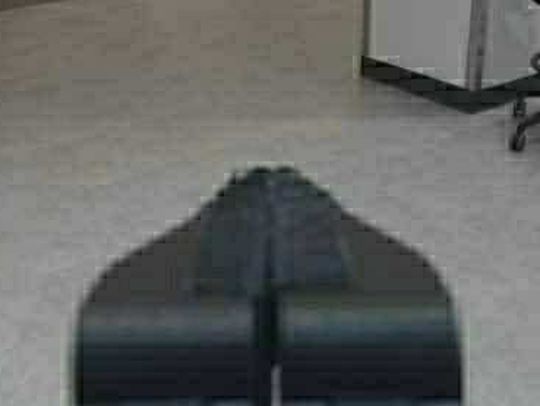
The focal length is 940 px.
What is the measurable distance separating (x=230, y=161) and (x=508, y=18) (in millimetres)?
1240

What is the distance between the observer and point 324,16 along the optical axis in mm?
4817

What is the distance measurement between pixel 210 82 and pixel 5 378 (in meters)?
2.012

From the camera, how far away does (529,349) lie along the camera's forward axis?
2158 mm

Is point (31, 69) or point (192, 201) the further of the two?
point (31, 69)

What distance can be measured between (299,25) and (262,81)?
865 mm

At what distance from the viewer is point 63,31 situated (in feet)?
15.114

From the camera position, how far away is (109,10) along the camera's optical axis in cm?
494.7

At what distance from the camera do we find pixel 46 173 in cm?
310.2

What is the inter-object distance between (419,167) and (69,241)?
45.22 inches

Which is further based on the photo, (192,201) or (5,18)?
(5,18)

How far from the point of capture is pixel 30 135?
339.2 centimetres

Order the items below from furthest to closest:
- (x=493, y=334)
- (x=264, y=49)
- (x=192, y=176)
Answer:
(x=264, y=49), (x=192, y=176), (x=493, y=334)

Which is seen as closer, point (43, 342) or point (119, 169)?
point (43, 342)

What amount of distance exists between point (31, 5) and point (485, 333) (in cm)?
365.8

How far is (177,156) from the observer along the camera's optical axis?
3205mm

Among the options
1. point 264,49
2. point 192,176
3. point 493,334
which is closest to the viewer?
point 493,334

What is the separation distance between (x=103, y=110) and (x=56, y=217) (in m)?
0.891

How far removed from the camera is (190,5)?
503.9cm

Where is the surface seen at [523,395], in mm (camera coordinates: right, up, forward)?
(535, -407, 2009)

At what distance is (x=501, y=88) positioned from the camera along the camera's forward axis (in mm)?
3608

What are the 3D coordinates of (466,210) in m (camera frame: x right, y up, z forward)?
(0.584, -0.023, 2.811)

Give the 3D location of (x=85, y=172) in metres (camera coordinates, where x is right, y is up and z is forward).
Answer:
(-0.598, 0.101, 3.096)
